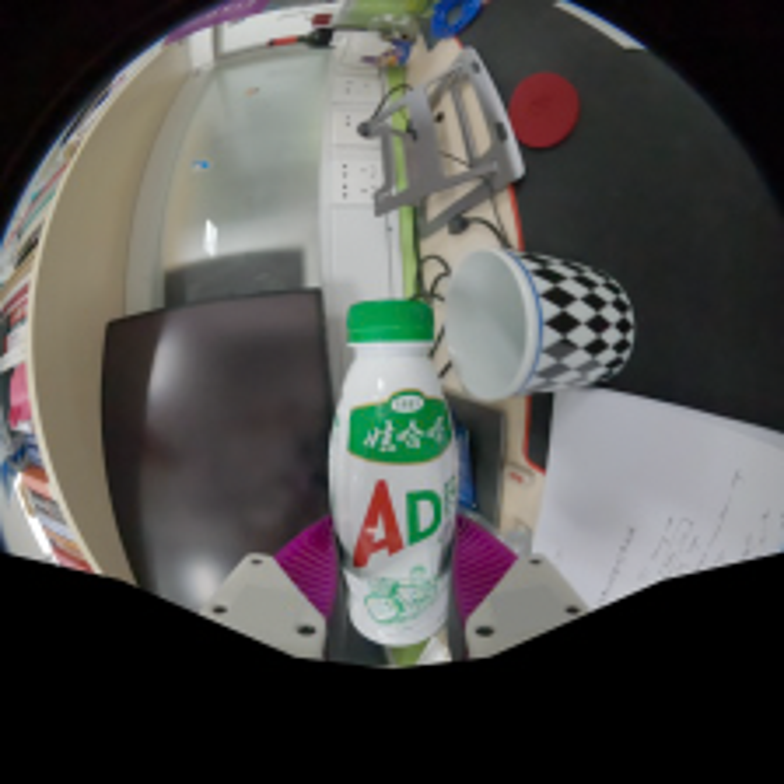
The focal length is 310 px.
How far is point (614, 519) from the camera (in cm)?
15.1
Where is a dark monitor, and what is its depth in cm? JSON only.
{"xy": [218, 414], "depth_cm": 29.4}
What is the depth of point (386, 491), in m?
0.098
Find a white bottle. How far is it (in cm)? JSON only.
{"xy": [393, 456], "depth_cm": 9.8}
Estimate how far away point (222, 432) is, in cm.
29.3
